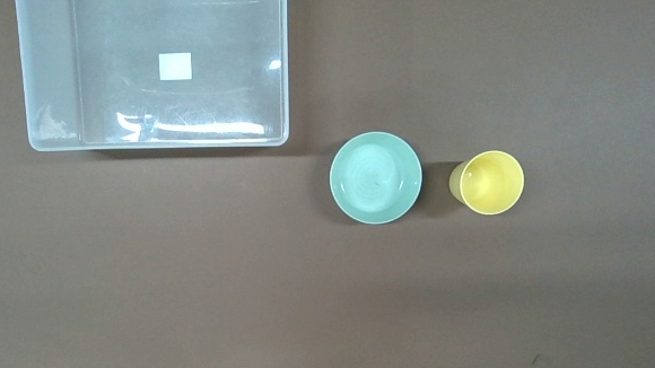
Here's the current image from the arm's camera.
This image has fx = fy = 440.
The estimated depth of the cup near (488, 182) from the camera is 57.6 cm.
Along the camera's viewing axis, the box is 60.6 cm out.
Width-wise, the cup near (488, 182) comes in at 8.7 cm.
